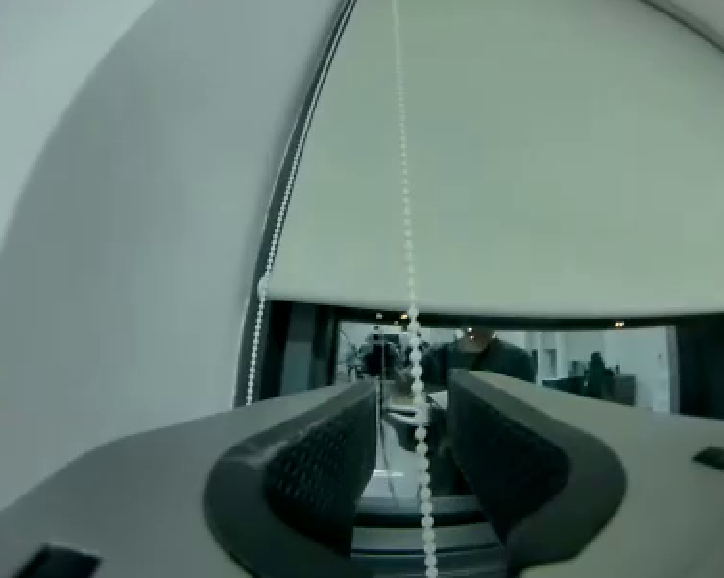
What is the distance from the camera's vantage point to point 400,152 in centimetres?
29.0

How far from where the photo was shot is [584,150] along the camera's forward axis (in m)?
0.283

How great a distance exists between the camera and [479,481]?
7.6cm

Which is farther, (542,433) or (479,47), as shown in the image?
(479,47)

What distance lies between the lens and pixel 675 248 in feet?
0.834

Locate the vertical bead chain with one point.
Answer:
[415,348]

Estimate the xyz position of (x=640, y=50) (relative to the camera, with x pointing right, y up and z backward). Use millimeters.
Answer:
(610, 512, -326)

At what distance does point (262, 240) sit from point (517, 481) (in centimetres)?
28.2

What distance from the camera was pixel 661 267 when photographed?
0.252m

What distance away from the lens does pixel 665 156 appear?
0.278 metres

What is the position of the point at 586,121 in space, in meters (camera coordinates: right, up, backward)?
(0.316, 0.230, -0.291)

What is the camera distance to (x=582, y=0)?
0.359 m

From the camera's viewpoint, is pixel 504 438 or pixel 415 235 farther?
pixel 415 235

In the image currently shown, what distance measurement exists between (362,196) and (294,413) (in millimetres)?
243

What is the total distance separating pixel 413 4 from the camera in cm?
34.4

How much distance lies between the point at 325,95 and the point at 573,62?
42.6 centimetres

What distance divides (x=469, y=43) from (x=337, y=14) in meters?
0.221

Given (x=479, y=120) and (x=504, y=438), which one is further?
(x=479, y=120)
